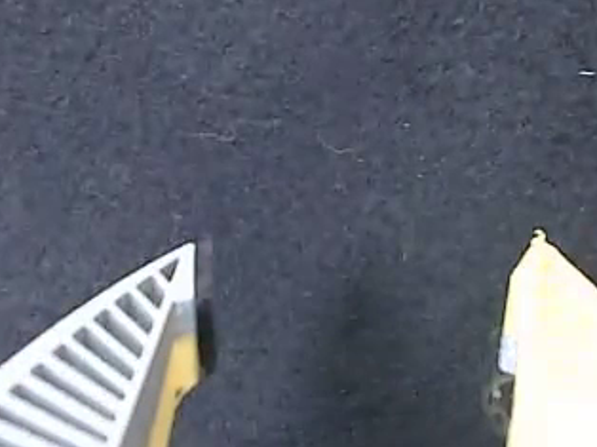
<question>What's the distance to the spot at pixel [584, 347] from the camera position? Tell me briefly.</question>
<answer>Close to 4.3 in.</answer>
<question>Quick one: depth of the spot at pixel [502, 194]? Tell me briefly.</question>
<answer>Close to 5.9 in.</answer>
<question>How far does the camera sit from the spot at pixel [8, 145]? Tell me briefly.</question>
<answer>Depth: 6.1 in.</answer>
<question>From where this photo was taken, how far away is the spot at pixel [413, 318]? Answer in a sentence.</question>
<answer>Its depth is about 5.8 in.</answer>
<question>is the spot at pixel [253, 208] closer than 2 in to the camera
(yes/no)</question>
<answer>no</answer>
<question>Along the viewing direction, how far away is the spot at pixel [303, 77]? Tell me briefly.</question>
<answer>About 6.0 in.</answer>
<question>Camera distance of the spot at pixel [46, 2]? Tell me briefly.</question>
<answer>Around 6.2 in.</answer>
